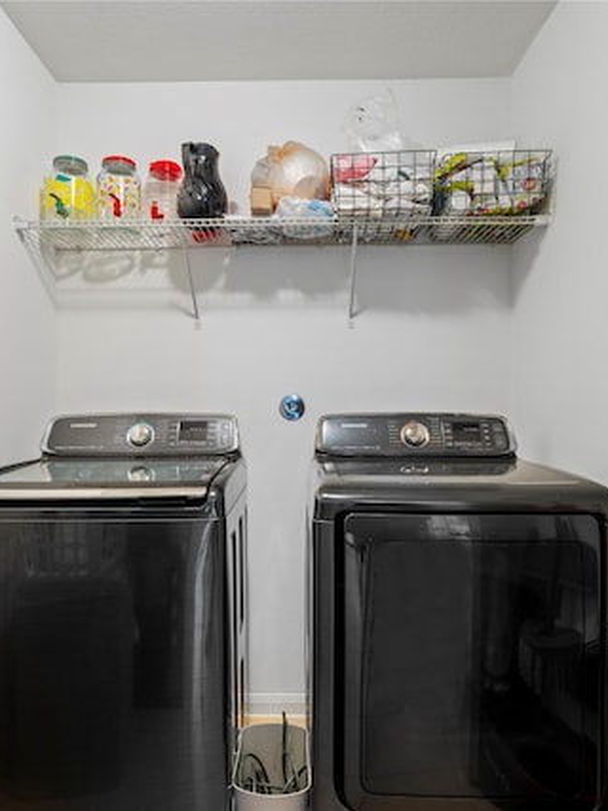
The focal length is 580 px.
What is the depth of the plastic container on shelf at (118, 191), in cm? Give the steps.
Edge pixels: (118, 154), (118, 220)
True span: about 22.1 cm
Span in pixels = 220 - 154 = 66 px
Depth = focal length * true span / span in pixels = 580 * 22.1 / 66 = 194.2 cm
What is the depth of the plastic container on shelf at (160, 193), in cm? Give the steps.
Edge pixels: (166, 159), (157, 221)
True span: about 21.8 cm
Span in pixels = sqrt((166 - 157)^2 + (221 - 159)^2) = 63 px
Depth = focal length * true span / span in pixels = 580 * 21.8 / 63 = 200.7 cm
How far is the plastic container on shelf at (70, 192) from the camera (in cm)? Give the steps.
Edge pixels: (67, 155), (67, 220)
True span: about 21.7 cm
Span in pixels = 220 - 155 = 65 px
Depth = focal length * true span / span in pixels = 580 * 21.7 / 65 = 193.6 cm
